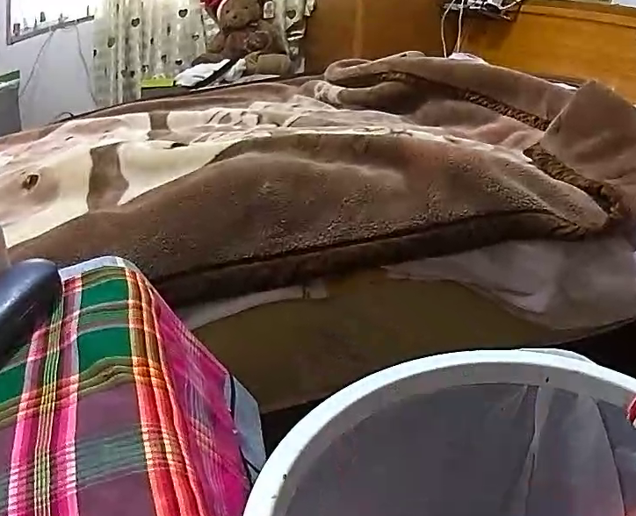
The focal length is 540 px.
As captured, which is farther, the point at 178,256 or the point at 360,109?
the point at 360,109

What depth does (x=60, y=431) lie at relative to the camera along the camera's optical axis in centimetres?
24.6

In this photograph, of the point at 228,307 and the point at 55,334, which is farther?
the point at 228,307

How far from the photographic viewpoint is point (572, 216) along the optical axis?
0.612 m

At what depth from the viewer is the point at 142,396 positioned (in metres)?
0.268

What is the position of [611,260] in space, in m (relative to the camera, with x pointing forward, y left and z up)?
(0.610, -0.360, 0.013)

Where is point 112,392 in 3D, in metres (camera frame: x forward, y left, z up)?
(0.270, 0.112, -0.063)

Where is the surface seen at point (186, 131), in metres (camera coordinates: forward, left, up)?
(1.271, 0.325, 0.319)

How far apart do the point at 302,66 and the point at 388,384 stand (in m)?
2.557

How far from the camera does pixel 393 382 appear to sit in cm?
25.6

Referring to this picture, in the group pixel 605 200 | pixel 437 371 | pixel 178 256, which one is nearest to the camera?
pixel 437 371

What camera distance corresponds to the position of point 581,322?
64.1 centimetres

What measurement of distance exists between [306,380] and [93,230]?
0.318 metres

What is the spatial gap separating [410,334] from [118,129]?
1134 mm

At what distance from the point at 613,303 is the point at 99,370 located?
59.4 centimetres

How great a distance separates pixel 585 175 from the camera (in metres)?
0.753

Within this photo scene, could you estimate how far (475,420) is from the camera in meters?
0.269

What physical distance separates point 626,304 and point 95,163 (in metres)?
0.880

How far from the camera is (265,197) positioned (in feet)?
2.048

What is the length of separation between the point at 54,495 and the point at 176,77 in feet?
7.762

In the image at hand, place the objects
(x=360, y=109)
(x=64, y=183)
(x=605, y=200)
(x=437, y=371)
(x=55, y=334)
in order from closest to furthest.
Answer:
(x=437, y=371)
(x=55, y=334)
(x=605, y=200)
(x=64, y=183)
(x=360, y=109)

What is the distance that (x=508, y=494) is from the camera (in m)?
0.271
